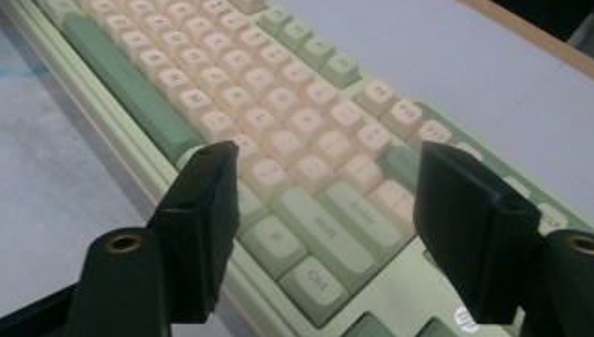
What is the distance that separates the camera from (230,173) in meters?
0.096

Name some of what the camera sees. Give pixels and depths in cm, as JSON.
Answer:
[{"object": "keyboard", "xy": [274, 97], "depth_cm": 21.1}]

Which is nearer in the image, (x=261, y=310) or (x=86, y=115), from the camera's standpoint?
(x=261, y=310)

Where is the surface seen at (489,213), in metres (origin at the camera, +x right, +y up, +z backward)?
(0.036, -0.008, -0.074)

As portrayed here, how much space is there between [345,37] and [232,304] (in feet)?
0.771

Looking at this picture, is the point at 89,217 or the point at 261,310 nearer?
the point at 261,310

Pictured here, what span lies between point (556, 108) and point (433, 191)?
0.291m

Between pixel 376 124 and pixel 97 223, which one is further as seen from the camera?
pixel 376 124

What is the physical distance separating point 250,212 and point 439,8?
0.331 metres

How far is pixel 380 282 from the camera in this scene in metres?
0.163

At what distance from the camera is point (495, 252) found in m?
0.074

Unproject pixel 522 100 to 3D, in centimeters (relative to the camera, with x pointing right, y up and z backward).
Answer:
(17.9, 5.4, -31.7)

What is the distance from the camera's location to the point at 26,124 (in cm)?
20.5

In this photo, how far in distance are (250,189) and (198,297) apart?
0.335 ft

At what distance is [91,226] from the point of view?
177 mm

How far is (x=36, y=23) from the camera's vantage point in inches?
8.98

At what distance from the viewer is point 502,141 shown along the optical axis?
0.279 metres

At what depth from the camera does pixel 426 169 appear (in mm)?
98
